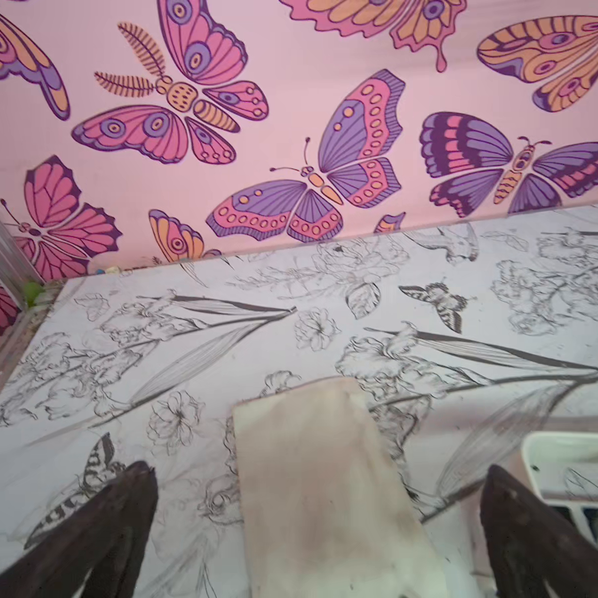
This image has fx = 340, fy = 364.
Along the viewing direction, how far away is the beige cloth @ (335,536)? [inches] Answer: About 9.7 in.
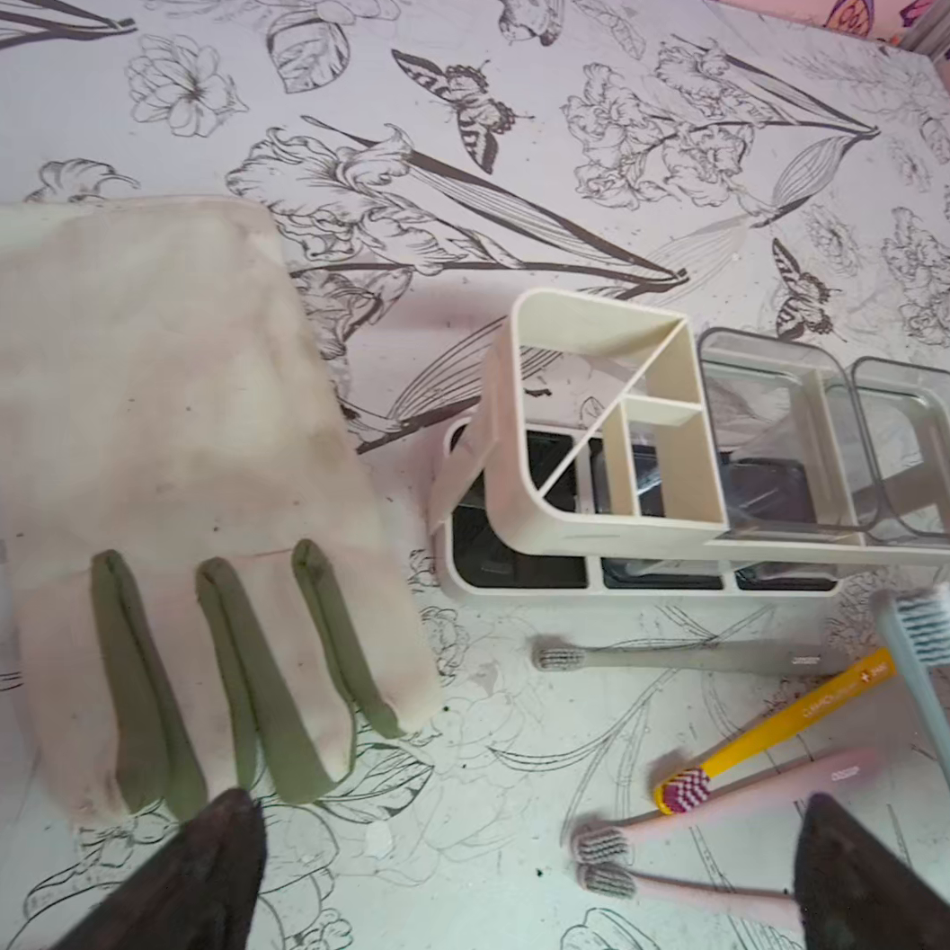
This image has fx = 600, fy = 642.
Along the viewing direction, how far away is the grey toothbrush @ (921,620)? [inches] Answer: About 5.5 in.
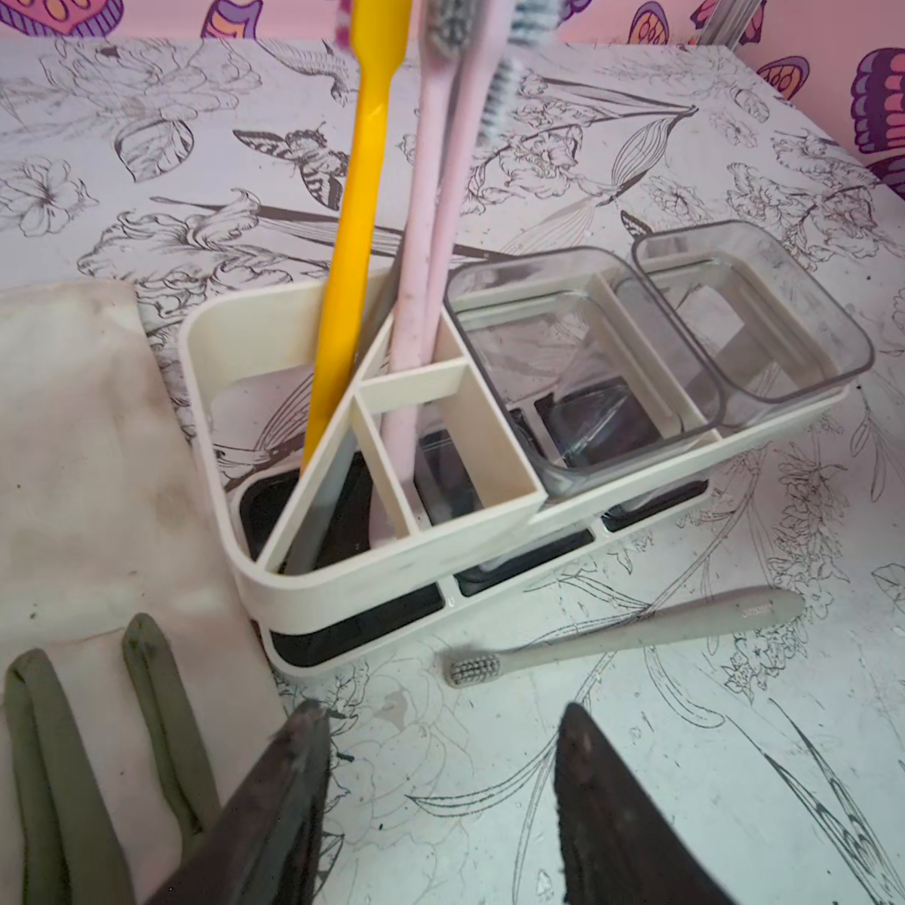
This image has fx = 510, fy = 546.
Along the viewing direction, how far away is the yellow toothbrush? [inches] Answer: About 5.5 in.
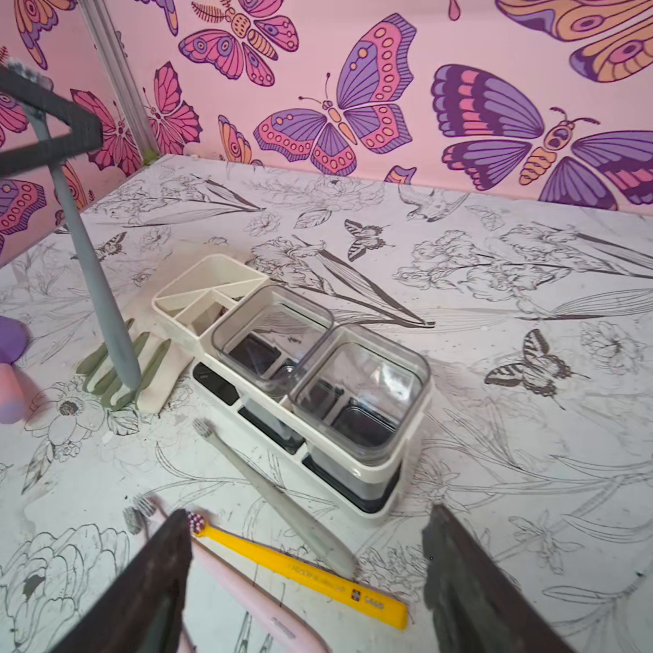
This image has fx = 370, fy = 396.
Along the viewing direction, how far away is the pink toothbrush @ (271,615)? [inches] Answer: About 9.9 in.
